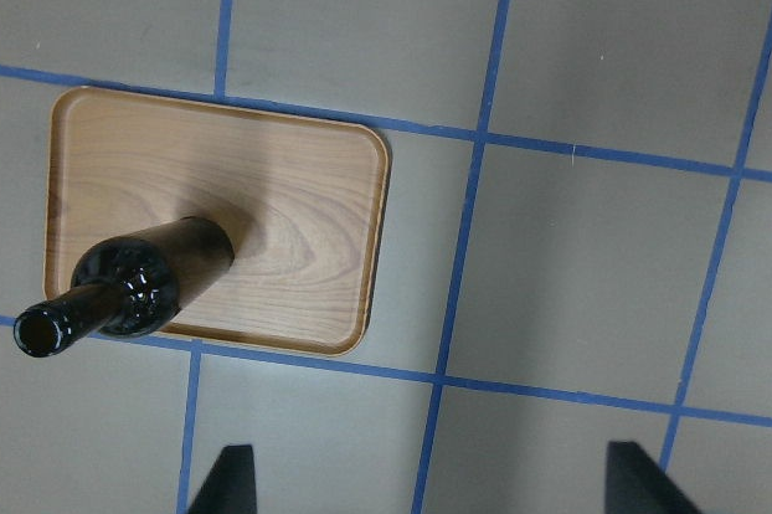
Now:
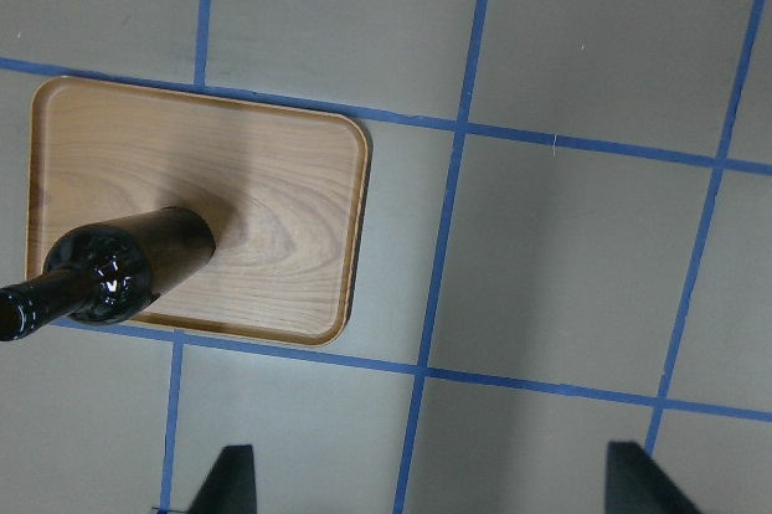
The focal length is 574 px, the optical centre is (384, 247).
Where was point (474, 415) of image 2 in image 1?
[492, 423]
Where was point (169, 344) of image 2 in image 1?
[187, 354]
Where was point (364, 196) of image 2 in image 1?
[383, 206]
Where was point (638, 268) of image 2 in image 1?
[656, 277]
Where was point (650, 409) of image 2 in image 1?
[668, 416]
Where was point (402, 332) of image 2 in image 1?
[421, 341]
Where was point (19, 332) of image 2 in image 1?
[54, 348]
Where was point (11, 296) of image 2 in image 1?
[46, 312]
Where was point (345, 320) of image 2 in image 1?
[364, 330]
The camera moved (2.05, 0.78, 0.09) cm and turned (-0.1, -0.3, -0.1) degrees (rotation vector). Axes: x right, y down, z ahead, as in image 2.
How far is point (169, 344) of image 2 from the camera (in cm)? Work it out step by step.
Match in image 1: (187, 354)
Lens distortion: small
With the camera's turn undone = (187, 354) rotated by (0.1, 0.3, 0.1) degrees = (190, 352)
Parallax in x = 190 - 169 = 21 px
Pixels from centre = 190 - 384 = -194 px
Depth = (focal length * move right - pixels from centre * move ahead) / parallax = (574 * 2.05 - (-194) * 0.09) / 21 = (1176.7 - (-17.46)) / 21 = 1194.16 / 21 = 56.9 cm
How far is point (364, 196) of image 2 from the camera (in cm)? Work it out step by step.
Match in image 1: (383, 206)
Lens distortion: small
With the camera's turn undone = (383, 206) rotated by (0.1, 0.3, 0.1) degrees = (386, 205)
Parallax in x = 386 - 364 = 22 px
Pixels from centre = 386 - 384 = 2 px
Depth = (focal length * move right - pixels from centre * move ahead) / parallax = (574 * 2.05 - 2 * 0.09) / 22 = (1176.7 - 0.18) / 22 = 1176.52 / 22 = 53.5 cm
